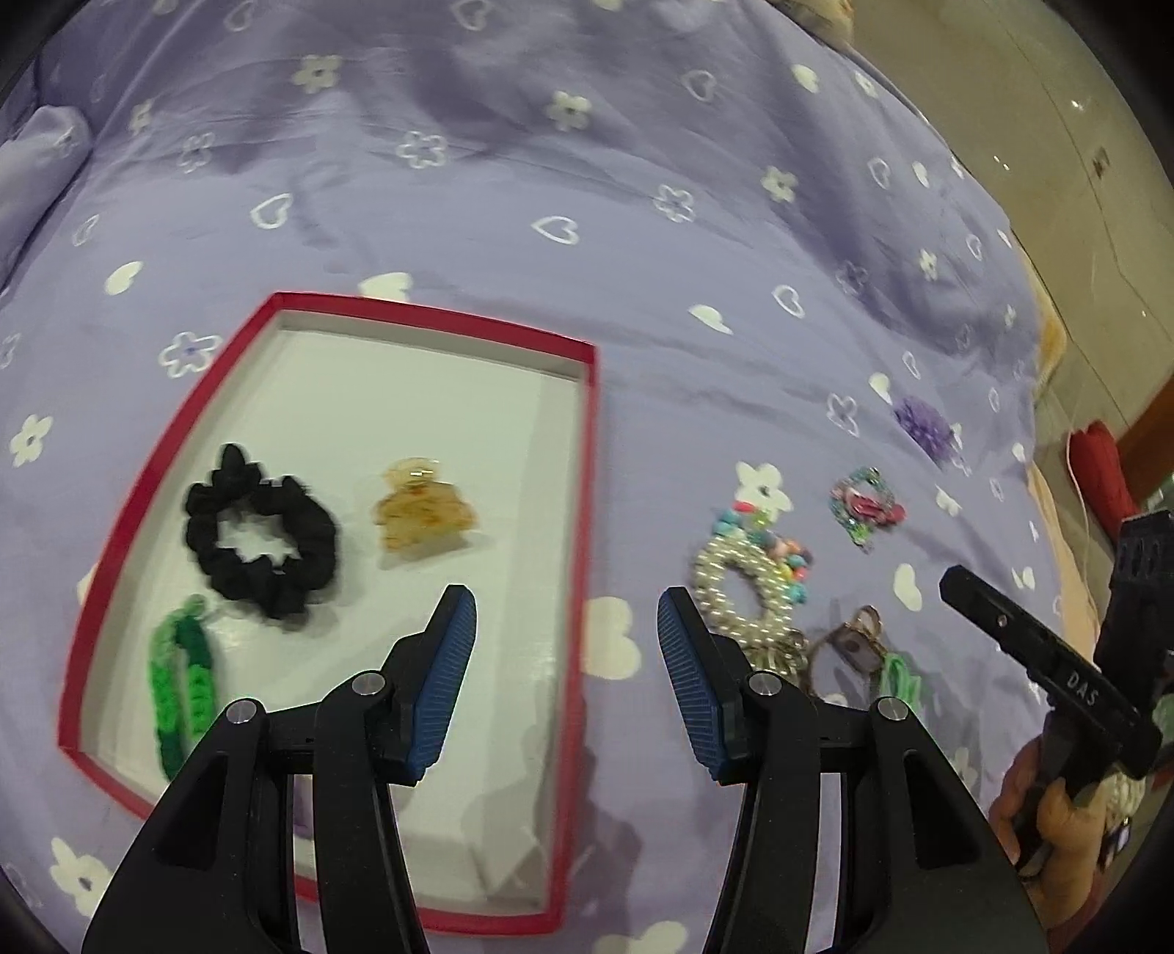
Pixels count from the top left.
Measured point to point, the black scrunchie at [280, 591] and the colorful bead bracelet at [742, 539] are 22.5 cm apart.
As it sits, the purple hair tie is 2.4 cm tall.
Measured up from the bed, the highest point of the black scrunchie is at 2.7 cm.
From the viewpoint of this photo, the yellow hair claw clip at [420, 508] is 18.2 cm away.
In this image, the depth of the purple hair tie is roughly 35.6 cm.
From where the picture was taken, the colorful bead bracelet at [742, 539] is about 23.2 cm away.
